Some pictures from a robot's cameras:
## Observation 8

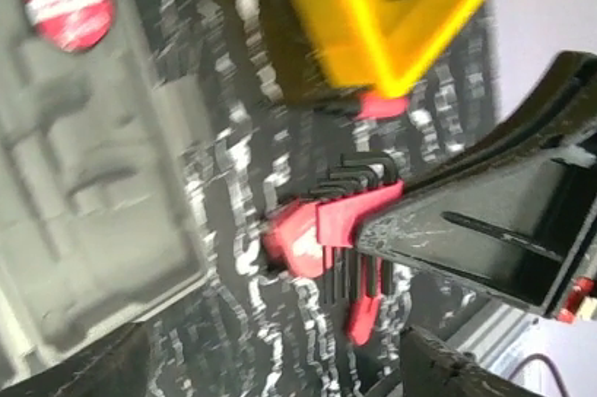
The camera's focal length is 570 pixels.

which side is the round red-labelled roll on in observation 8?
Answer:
left
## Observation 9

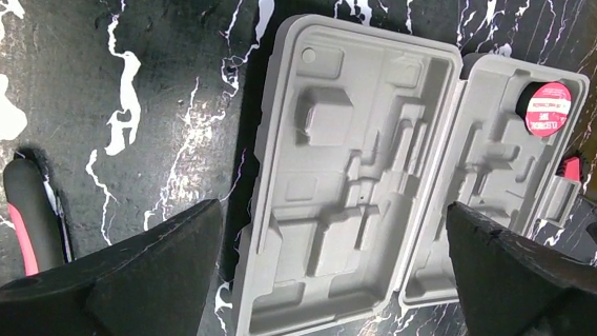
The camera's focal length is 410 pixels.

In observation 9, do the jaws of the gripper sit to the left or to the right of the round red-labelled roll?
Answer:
left
